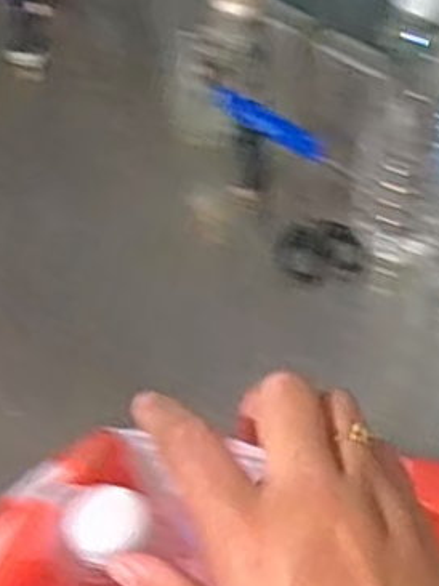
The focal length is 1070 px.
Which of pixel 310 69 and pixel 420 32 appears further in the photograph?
pixel 310 69

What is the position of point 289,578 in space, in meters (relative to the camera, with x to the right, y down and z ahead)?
(0.021, 0.086, 0.318)

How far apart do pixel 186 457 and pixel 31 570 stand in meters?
0.160

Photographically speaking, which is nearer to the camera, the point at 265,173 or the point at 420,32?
the point at 420,32

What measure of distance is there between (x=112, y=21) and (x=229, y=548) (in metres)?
0.764

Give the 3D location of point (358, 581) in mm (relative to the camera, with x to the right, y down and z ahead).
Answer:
(42, 88, 318)

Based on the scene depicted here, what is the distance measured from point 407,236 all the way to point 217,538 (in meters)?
0.435

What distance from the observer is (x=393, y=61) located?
0.644 metres

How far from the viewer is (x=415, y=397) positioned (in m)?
0.751

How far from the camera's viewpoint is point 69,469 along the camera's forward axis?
1.619ft

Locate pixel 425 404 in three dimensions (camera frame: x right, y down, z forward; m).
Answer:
(0.147, 0.079, 0.748)

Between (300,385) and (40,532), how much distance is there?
166 millimetres

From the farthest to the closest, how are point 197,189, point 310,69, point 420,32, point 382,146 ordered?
point 197,189, point 310,69, point 382,146, point 420,32

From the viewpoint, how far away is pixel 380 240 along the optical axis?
2.450 feet

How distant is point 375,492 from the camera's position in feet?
1.101

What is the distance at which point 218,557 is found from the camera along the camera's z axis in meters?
0.329

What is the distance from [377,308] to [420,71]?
0.191m

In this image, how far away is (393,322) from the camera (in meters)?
0.756

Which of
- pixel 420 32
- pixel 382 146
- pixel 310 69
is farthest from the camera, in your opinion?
pixel 310 69

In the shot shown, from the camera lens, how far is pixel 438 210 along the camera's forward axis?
69.5cm

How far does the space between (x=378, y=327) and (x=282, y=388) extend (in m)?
0.430

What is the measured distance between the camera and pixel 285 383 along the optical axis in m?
0.349
